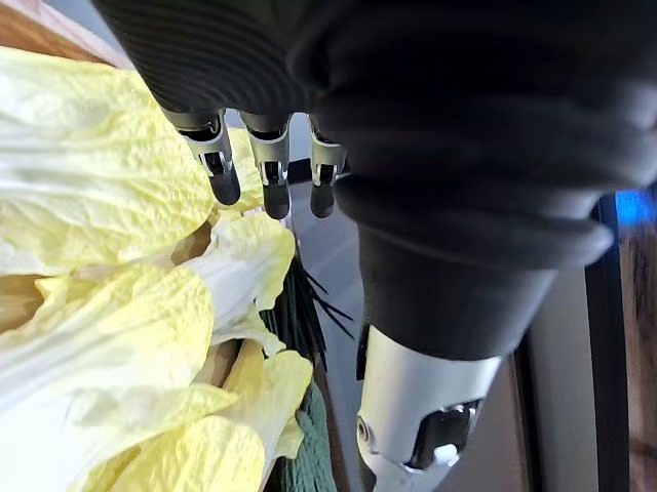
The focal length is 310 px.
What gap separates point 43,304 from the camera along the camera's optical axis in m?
0.149

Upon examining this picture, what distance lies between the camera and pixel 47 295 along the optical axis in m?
0.149

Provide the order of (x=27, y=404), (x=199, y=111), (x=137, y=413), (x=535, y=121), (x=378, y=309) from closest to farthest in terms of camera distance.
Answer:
(x=535, y=121) < (x=378, y=309) < (x=199, y=111) < (x=27, y=404) < (x=137, y=413)

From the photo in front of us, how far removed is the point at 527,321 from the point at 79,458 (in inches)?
8.09

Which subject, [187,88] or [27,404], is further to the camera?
[27,404]

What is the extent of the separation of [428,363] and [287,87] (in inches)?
2.72

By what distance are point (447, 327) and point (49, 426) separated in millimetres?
185

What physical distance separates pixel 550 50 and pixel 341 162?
0.404 ft

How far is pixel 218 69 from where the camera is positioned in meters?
0.073

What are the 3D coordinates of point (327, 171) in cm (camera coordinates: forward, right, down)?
(16.6, -0.5, -4.5)

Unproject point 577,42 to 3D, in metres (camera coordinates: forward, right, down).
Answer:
(0.038, 0.029, -0.026)

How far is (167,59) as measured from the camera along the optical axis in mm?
72

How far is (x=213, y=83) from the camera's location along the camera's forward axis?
0.260ft

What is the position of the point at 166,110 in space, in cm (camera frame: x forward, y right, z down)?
(10.7, -5.8, -5.0)

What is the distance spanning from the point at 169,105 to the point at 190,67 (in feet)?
0.104

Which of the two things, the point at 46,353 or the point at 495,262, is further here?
the point at 46,353

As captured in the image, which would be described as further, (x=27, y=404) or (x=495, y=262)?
(x=27, y=404)

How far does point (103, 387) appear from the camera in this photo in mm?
161

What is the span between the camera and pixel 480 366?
64 mm

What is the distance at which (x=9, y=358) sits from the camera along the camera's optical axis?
0.435ft

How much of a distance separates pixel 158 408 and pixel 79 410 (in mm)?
42

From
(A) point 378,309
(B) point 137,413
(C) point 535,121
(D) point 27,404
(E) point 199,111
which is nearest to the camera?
(C) point 535,121

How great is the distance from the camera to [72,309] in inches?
6.31
